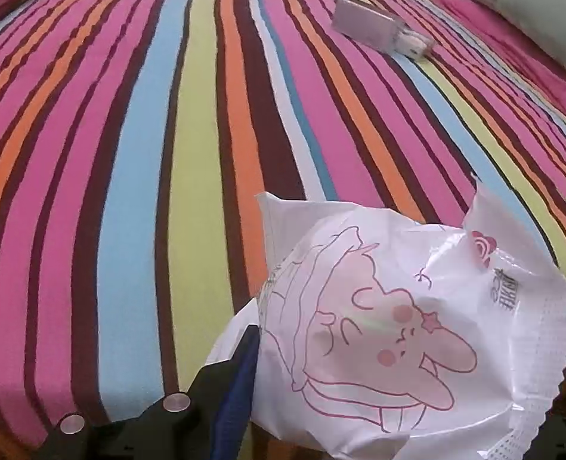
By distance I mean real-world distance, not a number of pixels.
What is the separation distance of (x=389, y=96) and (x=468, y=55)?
330 mm

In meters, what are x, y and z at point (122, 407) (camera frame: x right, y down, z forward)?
(-0.076, 0.078, 0.142)

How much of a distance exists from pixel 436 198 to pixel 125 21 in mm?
387

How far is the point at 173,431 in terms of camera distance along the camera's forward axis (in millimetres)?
68

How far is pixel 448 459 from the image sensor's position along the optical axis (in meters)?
0.06

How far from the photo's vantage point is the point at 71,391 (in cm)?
13.7

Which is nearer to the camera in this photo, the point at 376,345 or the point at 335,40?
the point at 376,345

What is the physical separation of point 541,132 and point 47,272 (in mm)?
514

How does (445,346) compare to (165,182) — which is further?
(165,182)

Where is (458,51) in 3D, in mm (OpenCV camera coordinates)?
(283, -309, 516)

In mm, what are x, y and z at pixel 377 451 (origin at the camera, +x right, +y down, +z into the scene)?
(20, 50, 70)

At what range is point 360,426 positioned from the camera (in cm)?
7.3

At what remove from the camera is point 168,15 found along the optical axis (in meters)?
0.37

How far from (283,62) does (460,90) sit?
0.705ft

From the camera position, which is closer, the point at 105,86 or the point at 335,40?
the point at 105,86

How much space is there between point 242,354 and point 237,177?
0.457 ft

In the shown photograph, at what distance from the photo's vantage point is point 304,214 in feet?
0.37

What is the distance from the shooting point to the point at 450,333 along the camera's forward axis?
6.4 centimetres

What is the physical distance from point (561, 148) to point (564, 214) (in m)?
0.16

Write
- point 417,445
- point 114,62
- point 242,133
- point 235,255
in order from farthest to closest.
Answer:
1. point 114,62
2. point 242,133
3. point 235,255
4. point 417,445

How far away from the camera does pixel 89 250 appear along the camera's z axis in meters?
0.17

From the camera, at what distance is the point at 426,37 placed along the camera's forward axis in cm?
40.3

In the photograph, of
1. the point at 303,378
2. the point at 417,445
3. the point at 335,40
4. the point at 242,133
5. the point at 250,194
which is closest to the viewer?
the point at 417,445
